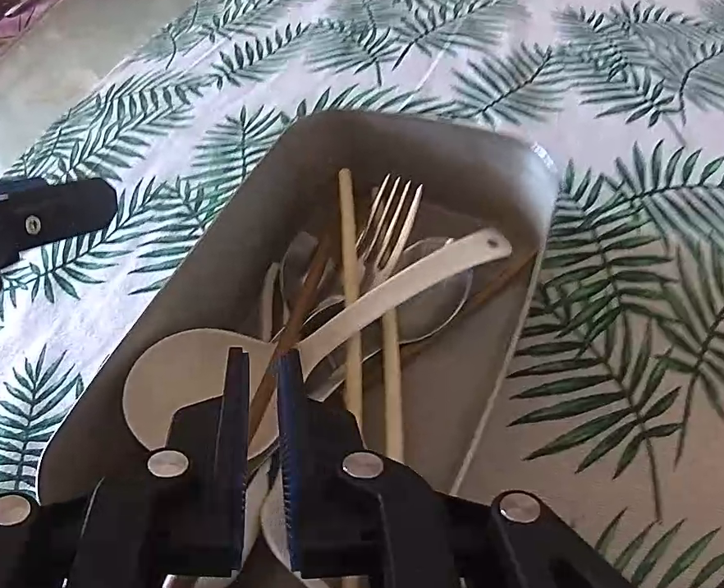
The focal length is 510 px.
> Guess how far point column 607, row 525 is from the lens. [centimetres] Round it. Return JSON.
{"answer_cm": 16}
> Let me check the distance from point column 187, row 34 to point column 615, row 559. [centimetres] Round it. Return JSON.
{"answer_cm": 52}
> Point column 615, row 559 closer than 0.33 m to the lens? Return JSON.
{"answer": true}
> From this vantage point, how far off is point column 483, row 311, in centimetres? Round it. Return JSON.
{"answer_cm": 21}
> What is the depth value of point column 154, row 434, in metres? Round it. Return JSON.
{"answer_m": 0.15}
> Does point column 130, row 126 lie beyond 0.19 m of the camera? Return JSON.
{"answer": true}
